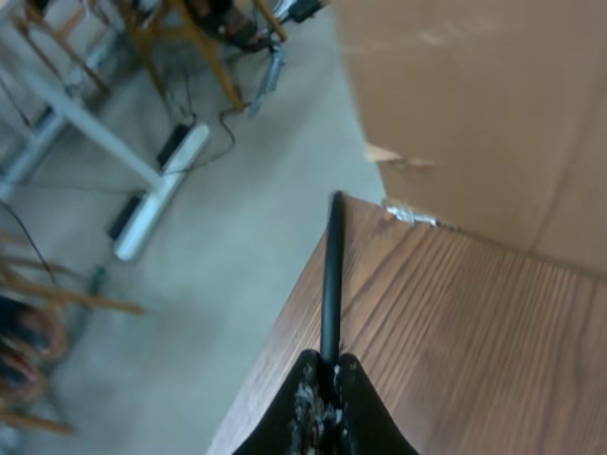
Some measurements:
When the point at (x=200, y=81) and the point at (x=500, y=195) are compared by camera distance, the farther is the point at (x=200, y=81).
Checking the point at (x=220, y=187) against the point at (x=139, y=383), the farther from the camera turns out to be the point at (x=220, y=187).
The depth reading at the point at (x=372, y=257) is 1.4 feet.
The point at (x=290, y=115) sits 5.2 feet from the camera.
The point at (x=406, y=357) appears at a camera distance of 1.2 feet.
